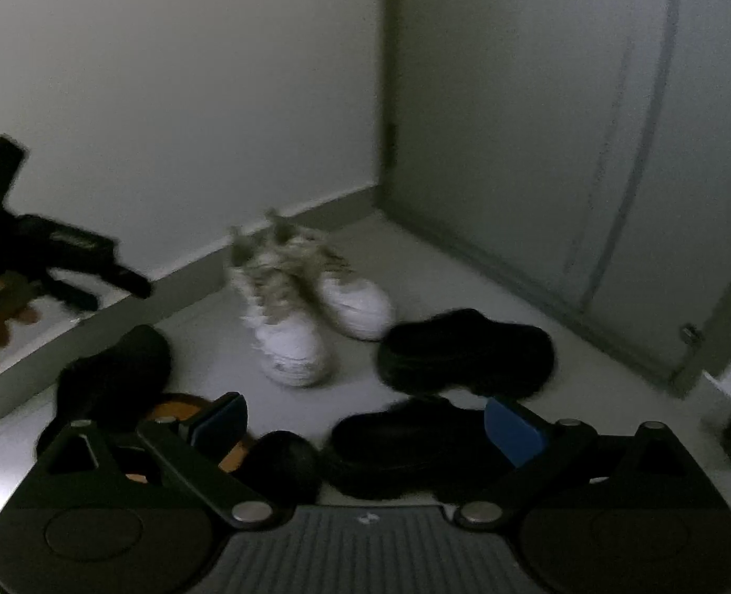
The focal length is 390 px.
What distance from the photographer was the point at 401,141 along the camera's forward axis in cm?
73.1

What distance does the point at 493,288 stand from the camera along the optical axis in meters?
0.681

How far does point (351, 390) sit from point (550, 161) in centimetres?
44.0

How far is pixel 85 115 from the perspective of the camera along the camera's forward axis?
15.82 inches

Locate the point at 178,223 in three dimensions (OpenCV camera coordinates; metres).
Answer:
(-0.311, -0.124, 0.593)

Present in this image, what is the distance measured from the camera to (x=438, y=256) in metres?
0.763

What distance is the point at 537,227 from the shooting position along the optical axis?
1.903 ft

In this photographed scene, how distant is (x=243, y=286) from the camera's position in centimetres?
57.7

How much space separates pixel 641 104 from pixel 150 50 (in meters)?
0.668

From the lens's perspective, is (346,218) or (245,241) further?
(346,218)

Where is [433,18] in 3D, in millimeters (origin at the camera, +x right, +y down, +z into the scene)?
(110, -470, 531)

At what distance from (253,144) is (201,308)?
0.301m

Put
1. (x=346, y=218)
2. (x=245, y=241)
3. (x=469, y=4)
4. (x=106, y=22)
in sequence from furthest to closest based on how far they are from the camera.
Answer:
(x=346, y=218) → (x=245, y=241) → (x=469, y=4) → (x=106, y=22)

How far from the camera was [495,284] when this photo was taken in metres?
0.689

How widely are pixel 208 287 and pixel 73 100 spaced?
40.7 cm

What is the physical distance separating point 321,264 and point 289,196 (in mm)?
191

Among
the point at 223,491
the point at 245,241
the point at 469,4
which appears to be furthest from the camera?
the point at 245,241

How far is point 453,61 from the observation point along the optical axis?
551 millimetres

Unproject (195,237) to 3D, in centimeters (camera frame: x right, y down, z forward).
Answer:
(-29.3, -10.3, 62.5)

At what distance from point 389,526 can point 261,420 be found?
48.1cm

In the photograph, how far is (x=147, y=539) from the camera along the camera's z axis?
4.5 centimetres

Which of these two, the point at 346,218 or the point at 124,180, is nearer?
the point at 124,180

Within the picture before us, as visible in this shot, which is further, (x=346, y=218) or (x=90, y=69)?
(x=346, y=218)
